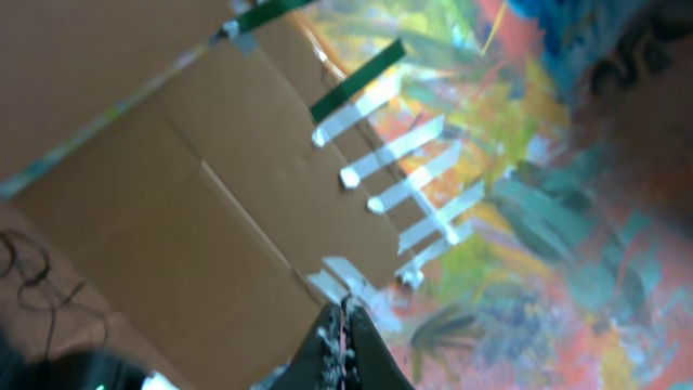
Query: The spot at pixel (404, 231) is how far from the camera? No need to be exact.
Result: About 104 cm from the camera.
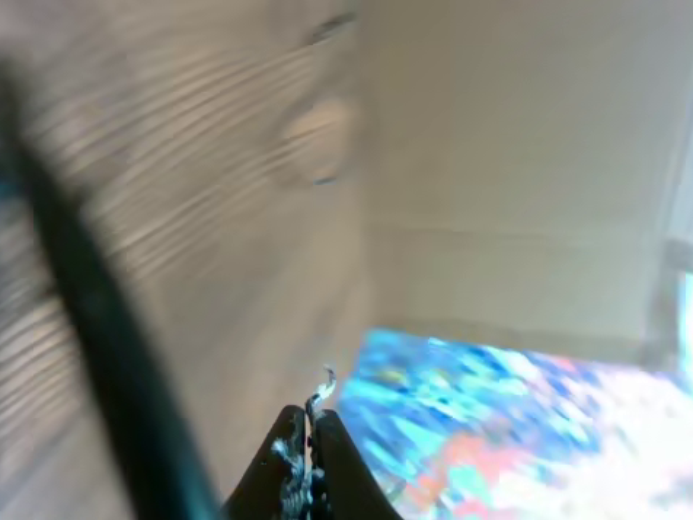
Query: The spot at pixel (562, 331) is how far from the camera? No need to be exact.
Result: About 78 cm from the camera.
